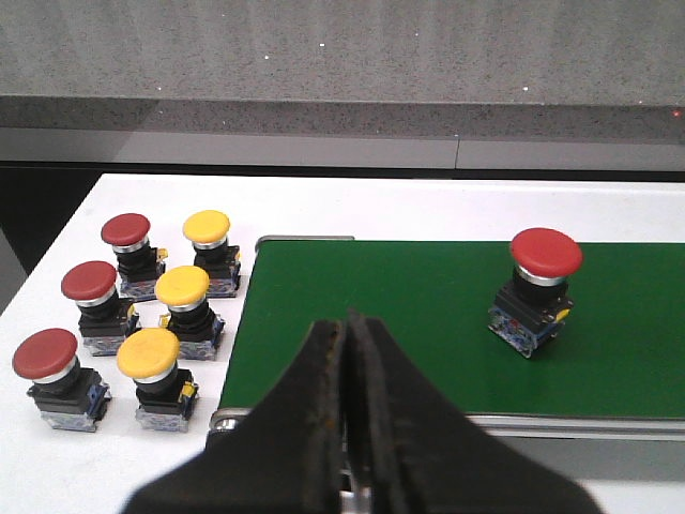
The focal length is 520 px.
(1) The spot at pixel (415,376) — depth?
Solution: 90 millimetres.
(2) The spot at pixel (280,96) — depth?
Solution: 555 millimetres.
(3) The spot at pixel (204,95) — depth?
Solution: 559 millimetres.
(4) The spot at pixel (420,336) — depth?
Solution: 344 millimetres.
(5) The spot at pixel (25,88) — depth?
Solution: 582 millimetres.
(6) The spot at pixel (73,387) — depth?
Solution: 357 millimetres.
